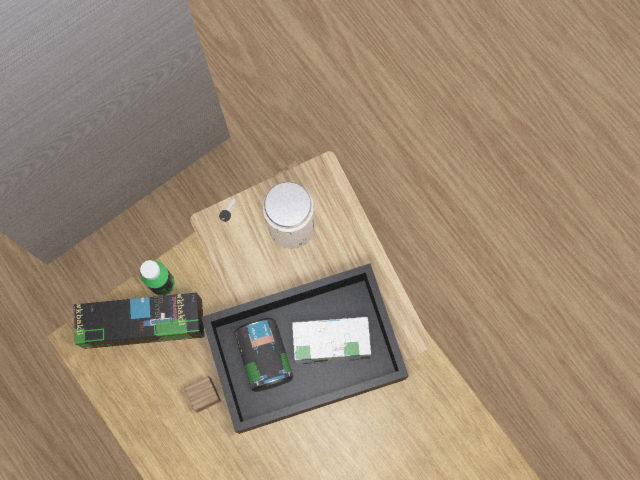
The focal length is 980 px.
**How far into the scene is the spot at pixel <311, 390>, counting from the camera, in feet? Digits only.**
5.5

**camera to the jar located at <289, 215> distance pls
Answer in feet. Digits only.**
5.3

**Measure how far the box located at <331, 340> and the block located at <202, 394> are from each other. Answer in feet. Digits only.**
0.8

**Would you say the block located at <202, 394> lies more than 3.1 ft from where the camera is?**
yes

